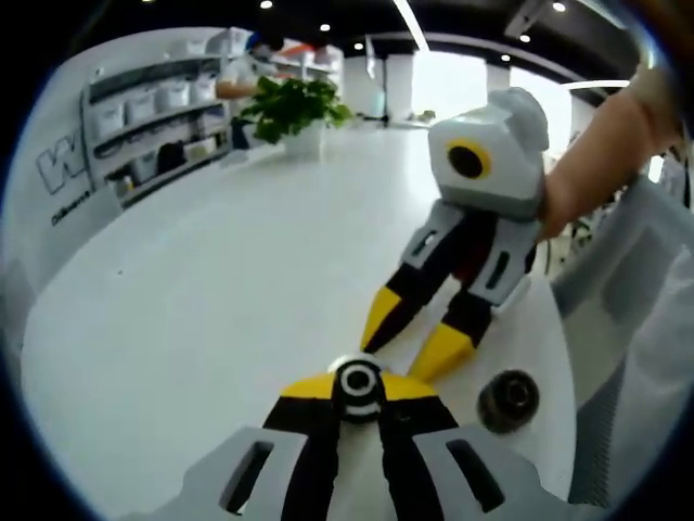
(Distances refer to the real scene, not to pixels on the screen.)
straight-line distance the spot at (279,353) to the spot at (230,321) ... 5.9 cm
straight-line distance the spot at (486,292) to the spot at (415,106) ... 531.7 cm
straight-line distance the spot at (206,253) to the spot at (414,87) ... 535.6 cm
